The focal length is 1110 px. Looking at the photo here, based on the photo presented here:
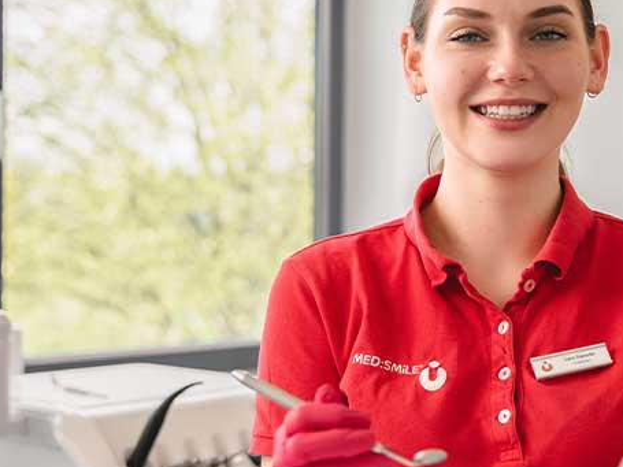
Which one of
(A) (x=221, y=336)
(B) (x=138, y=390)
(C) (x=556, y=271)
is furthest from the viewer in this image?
(A) (x=221, y=336)

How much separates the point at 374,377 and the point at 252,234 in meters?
1.69

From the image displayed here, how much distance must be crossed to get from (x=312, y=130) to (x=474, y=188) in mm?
1790

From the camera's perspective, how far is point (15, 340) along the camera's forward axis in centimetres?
187

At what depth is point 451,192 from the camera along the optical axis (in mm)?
1349

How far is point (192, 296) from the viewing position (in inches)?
109

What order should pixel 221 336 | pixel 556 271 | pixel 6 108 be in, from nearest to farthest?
pixel 556 271
pixel 6 108
pixel 221 336

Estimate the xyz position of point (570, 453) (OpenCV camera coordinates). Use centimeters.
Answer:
(28, 24, 117)

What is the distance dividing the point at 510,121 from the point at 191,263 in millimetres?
1588

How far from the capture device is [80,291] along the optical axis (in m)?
2.52

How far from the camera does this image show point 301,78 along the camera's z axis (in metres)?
3.05

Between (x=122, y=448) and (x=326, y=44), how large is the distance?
1.80 m

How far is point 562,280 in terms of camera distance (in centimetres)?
126

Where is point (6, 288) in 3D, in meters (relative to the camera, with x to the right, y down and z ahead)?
(-0.64, 0.11, 2.36)

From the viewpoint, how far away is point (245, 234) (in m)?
2.88

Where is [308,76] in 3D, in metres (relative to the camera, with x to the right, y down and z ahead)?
(-0.01, -0.44, 3.07)

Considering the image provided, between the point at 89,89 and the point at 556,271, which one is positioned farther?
the point at 89,89

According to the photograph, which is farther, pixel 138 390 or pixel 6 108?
pixel 6 108

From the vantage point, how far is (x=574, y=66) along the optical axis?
1.29m

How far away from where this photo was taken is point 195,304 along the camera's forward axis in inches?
109

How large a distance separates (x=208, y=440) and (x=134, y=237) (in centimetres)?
108

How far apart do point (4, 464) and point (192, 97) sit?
1.35 metres

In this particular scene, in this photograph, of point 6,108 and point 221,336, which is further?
point 221,336
